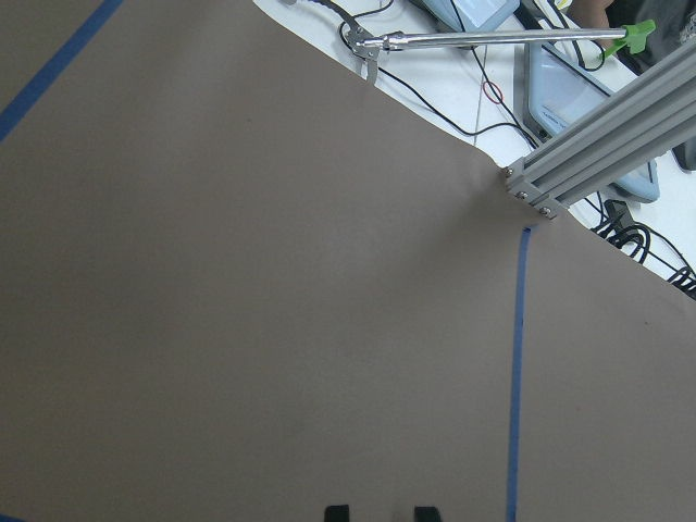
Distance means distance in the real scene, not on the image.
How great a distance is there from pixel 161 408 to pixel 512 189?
1.242 ft

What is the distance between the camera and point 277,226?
1.162ft

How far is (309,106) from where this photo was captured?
0.416 metres

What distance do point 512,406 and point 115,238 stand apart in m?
0.312

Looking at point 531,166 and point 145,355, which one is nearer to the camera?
point 145,355

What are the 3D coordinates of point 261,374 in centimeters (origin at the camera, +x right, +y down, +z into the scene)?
(-5.3, 6.7, 30.6)

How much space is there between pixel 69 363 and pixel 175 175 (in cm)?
13.4

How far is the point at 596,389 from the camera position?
0.459 meters

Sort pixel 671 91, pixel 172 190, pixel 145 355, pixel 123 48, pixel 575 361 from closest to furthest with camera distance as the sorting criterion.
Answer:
1. pixel 145 355
2. pixel 172 190
3. pixel 123 48
4. pixel 671 91
5. pixel 575 361

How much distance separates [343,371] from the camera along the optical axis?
335 mm

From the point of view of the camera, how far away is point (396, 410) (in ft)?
1.126

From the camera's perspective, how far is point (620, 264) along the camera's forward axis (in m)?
0.568

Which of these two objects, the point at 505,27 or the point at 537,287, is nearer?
the point at 537,287

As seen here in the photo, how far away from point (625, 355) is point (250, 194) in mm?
402

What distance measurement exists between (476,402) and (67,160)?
321 mm

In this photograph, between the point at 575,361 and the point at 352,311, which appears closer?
the point at 352,311

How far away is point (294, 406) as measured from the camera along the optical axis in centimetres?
30.8

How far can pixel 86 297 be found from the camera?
27.3cm

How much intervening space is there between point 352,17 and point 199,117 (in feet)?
1.248

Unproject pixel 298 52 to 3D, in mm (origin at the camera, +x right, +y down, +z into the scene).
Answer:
(-43, -182, 435)

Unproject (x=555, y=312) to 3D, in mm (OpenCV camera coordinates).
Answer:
(193, 46, 474)

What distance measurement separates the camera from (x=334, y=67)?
451 millimetres

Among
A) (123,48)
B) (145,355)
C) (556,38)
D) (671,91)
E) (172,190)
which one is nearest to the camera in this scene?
(145,355)
